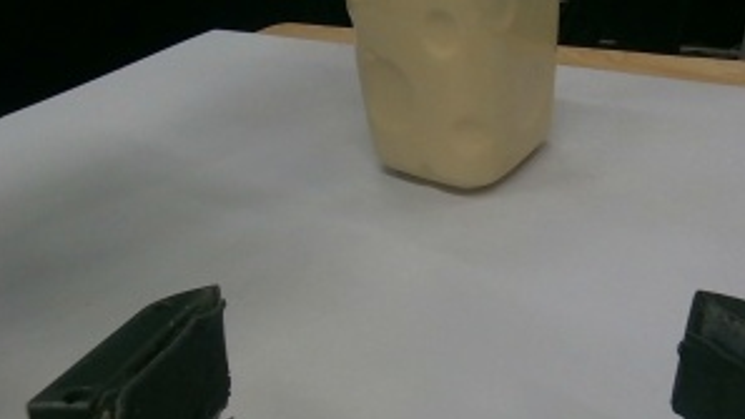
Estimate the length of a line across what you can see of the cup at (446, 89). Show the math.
Physical span ≈ 9.8 cm
Edges: (362, 89), (553, 89)
Span in pixels = 553 − 362 = 191 px
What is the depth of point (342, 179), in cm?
31.7
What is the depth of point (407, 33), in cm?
23.9
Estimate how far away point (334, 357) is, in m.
0.212
